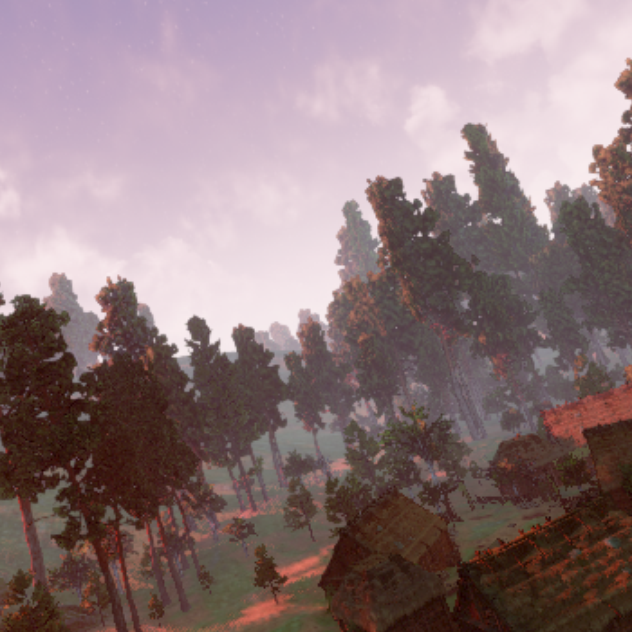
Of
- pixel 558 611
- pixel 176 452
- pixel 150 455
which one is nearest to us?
pixel 558 611

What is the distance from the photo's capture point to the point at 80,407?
57540mm

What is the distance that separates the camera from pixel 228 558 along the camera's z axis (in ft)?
256

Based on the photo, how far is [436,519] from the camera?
6108 centimetres

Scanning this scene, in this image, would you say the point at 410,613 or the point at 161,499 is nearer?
the point at 410,613

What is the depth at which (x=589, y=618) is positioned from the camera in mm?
35529

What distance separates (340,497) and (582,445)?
30688 mm

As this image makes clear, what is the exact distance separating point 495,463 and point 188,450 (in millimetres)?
39357

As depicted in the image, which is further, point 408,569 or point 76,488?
point 76,488

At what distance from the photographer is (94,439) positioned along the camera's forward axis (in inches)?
2129

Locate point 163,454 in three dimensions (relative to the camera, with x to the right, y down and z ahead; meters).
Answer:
(-18.86, 17.01, 69.28)

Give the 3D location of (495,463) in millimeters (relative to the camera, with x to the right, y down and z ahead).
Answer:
(22680, 19077, 76422)

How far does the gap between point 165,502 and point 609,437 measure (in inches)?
2024

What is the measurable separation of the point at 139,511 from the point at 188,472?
1547 cm

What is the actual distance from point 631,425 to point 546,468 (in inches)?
690

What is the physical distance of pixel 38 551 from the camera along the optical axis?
219ft

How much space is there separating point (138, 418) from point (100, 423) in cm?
981

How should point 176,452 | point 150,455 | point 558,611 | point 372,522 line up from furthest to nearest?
point 176,452
point 150,455
point 372,522
point 558,611

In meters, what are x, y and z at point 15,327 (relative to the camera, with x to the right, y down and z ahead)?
(-30.81, 1.34, 56.65)

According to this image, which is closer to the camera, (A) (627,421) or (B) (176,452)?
(A) (627,421)

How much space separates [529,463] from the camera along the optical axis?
69469mm

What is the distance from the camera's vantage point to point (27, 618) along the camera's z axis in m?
48.1

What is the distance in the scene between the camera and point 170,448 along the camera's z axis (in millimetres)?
71686
